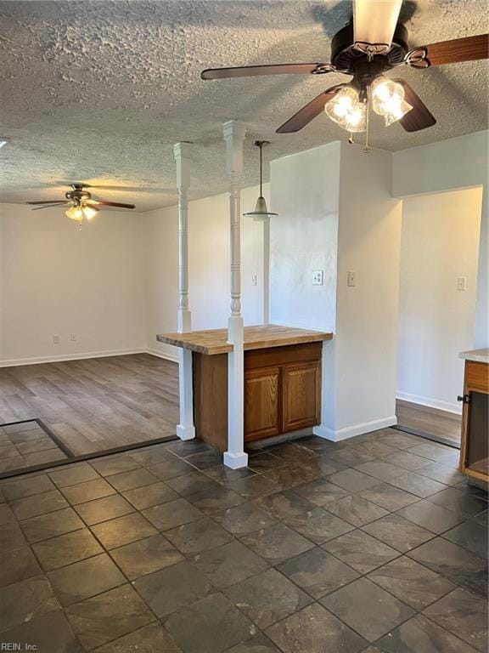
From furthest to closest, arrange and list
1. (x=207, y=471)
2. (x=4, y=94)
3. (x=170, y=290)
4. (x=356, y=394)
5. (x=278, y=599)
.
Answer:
(x=170, y=290) → (x=356, y=394) → (x=207, y=471) → (x=4, y=94) → (x=278, y=599)

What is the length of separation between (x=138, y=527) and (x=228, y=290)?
3.67m

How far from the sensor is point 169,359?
7.19 meters

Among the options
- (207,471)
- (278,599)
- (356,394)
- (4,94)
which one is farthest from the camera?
(356,394)

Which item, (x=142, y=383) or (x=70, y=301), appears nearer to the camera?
(x=142, y=383)

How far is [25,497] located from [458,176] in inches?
141

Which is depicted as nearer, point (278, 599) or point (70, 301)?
point (278, 599)

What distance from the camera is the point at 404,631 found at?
5.75 feet

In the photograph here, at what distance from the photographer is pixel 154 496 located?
2807mm

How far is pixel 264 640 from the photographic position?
172 cm

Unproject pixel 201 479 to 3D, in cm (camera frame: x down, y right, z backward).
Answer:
(99, -28, -303)

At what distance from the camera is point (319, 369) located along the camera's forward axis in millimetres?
3771

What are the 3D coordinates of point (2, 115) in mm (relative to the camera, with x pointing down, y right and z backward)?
(-1269, -1458, -2816)

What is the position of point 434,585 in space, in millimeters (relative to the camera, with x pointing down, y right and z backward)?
(1110, 815, -2010)

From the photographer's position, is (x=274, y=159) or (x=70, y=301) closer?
(x=274, y=159)

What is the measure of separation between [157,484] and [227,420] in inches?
26.8

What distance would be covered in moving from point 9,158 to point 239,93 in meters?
2.42

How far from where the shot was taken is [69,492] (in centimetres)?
287

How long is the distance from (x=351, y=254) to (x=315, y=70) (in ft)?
6.76

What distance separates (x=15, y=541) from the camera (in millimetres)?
2350

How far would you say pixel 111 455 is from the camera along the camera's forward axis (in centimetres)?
346

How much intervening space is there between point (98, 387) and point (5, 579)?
3.55 meters

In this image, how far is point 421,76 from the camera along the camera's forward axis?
2.29 m
